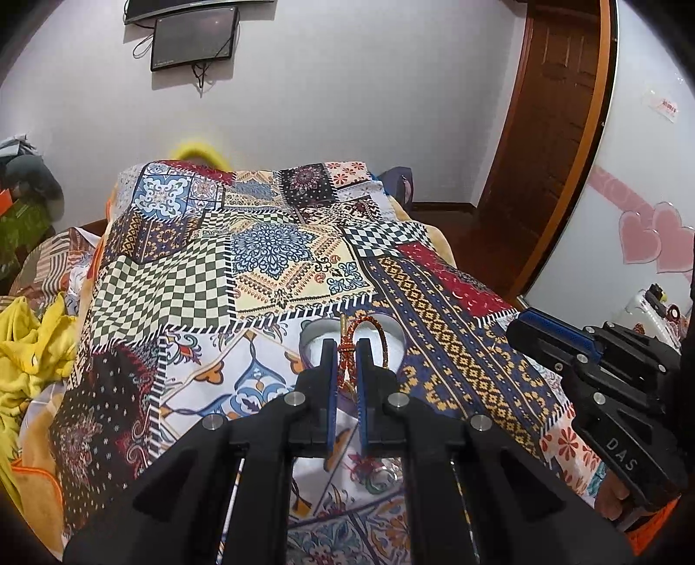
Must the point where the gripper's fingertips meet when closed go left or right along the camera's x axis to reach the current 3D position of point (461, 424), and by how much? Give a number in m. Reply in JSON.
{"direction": "right", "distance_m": 0.035}

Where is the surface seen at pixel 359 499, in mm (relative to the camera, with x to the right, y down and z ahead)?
(8, 166, 153)

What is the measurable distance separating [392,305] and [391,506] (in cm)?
22.4

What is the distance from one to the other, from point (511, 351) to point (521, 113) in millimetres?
2012

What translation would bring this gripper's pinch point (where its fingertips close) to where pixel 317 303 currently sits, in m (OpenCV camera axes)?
(-0.036, -0.008, 0.182)

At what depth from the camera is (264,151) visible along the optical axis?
4.110 ft

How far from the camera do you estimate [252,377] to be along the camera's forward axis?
0.23m

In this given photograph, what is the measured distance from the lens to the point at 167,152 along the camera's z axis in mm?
1015

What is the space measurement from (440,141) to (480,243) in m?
0.82

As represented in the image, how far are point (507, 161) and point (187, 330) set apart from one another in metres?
2.18

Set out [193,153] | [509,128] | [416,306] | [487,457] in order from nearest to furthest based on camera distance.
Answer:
1. [487,457]
2. [416,306]
3. [193,153]
4. [509,128]

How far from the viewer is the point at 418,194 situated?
73.82 inches

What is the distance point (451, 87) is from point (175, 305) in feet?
6.21

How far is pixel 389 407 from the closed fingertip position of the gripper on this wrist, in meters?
0.06

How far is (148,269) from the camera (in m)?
0.35

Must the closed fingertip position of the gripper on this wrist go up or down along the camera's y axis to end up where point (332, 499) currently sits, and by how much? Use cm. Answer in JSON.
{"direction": "down", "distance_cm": 12.6}

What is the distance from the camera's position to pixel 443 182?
6.156 feet

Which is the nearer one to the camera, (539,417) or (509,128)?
(539,417)

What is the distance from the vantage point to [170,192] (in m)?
0.48

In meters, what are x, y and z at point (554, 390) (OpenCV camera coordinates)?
(0.246, 0.132, 0.229)

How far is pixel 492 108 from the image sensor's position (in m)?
1.52

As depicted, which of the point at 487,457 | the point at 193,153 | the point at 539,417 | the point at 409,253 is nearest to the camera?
the point at 487,457

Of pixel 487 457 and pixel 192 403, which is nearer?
pixel 487 457

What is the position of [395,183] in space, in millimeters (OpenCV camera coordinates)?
(265, -545, 1428)

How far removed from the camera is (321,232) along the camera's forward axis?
16.07 inches

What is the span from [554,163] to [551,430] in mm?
1815
